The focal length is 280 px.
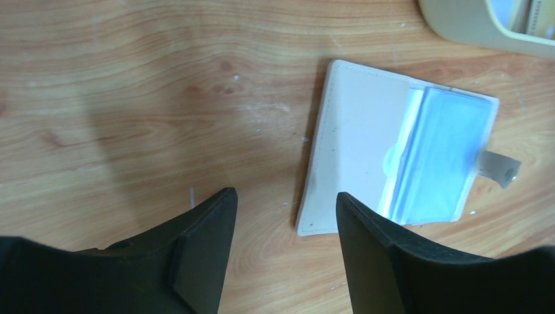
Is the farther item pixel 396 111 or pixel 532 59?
pixel 532 59

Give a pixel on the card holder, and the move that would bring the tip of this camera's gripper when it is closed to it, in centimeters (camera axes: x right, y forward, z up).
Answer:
(366, 144), offset (5.2, 2.3, 2.8)

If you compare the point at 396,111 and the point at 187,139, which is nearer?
the point at 187,139

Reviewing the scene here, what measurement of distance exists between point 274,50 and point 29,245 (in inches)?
4.86

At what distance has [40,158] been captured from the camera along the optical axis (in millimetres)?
114

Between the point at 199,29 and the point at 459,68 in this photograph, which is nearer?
the point at 199,29

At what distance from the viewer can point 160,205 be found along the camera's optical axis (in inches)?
5.50

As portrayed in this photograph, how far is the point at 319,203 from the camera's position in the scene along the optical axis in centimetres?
17.2

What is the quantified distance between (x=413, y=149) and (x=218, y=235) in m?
0.138

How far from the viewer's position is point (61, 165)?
0.118 metres

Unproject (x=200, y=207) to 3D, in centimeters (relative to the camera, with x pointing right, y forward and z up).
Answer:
(-3.6, 12.3, -2.1)

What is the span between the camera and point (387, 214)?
0.199 metres

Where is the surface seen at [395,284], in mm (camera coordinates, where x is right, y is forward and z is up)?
(30, 74, -33)

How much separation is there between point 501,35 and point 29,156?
0.227 metres

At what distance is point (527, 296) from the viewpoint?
4.0 centimetres

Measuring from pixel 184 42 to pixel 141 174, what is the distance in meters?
0.063

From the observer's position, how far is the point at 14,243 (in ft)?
0.126

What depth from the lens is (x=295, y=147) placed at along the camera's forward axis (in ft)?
0.527
